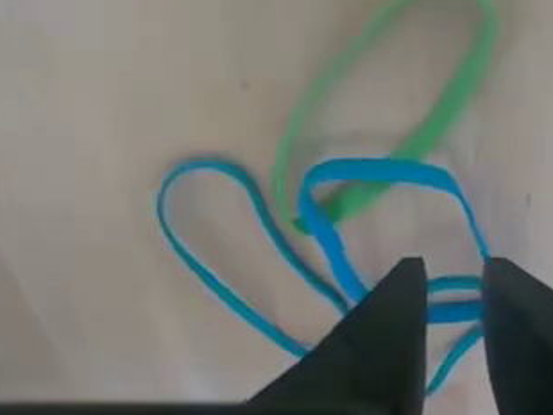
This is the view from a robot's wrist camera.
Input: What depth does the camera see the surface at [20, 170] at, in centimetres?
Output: about 16.4 centimetres
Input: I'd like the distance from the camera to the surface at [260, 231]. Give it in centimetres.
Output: about 15.9 centimetres
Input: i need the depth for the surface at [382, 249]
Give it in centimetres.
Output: about 15.4 centimetres
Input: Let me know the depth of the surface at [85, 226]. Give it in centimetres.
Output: about 17.1 centimetres
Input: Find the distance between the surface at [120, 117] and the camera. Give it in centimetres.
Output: about 14.9 centimetres
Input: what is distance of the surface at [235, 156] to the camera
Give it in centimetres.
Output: about 14.8 centimetres
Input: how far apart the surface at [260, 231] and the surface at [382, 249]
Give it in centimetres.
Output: about 3.3 centimetres
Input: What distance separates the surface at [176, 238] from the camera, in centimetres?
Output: about 16.7 centimetres
